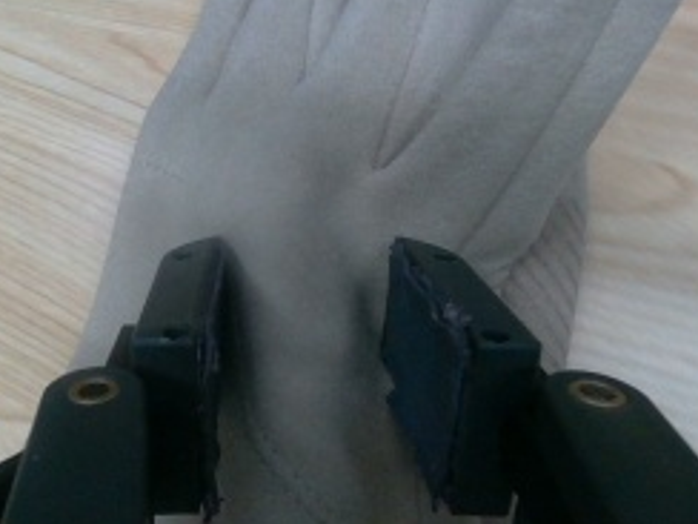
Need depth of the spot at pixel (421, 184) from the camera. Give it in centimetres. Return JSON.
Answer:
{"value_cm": 12.4}
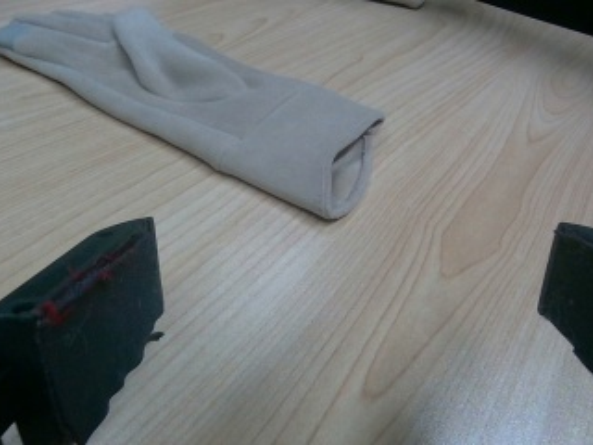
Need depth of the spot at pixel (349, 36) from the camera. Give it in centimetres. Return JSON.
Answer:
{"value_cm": 31.6}
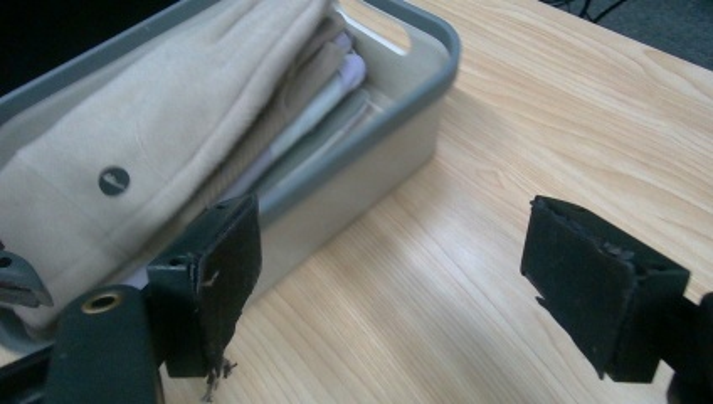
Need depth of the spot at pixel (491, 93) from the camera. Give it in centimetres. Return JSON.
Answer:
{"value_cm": 29.9}
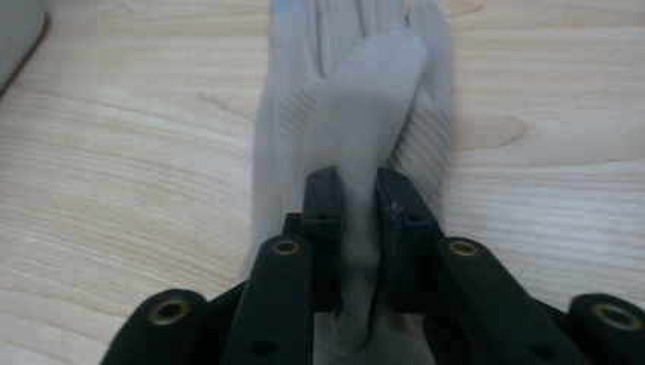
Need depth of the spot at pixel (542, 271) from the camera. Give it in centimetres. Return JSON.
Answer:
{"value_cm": 10.3}
